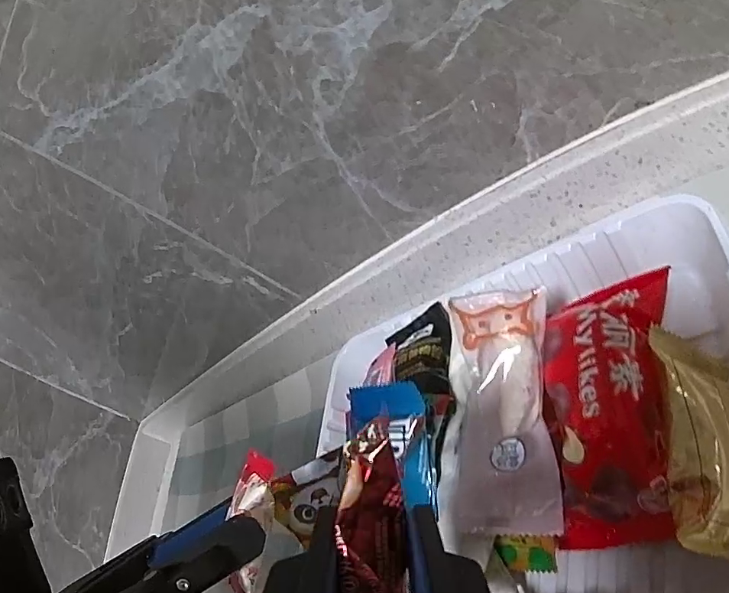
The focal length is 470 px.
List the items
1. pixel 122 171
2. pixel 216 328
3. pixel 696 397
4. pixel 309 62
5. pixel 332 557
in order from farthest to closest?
pixel 216 328 > pixel 122 171 > pixel 309 62 > pixel 696 397 > pixel 332 557

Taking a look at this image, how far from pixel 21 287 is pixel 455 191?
0.42 meters

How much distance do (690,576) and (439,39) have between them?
0.796 feet

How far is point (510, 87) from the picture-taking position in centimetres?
20.6

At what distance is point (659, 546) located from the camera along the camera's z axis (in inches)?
5.09

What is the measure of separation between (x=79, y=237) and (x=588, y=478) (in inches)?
14.79

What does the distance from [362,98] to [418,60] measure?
0.04 meters

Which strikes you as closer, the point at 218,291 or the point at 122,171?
the point at 122,171

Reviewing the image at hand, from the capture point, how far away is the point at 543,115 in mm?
213

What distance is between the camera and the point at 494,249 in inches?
10.76

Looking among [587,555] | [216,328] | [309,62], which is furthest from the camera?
[216,328]

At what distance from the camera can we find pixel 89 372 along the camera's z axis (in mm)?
527

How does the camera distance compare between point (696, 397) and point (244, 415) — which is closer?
point (696, 397)

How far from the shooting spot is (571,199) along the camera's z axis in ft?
0.76

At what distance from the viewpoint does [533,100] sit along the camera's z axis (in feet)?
0.68

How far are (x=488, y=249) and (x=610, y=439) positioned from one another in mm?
155

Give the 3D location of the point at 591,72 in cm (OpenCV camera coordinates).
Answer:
(10.5, -11.3, 18.8)

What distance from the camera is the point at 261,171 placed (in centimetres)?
26.9

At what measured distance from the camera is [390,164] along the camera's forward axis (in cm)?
25.5

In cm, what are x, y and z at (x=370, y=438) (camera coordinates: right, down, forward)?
(0.2, 3.6, 11.7)

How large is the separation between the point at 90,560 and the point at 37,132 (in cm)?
57.0

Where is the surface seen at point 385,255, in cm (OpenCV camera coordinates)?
(1.4, -2.7, 30.7)

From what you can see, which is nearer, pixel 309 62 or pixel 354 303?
pixel 309 62
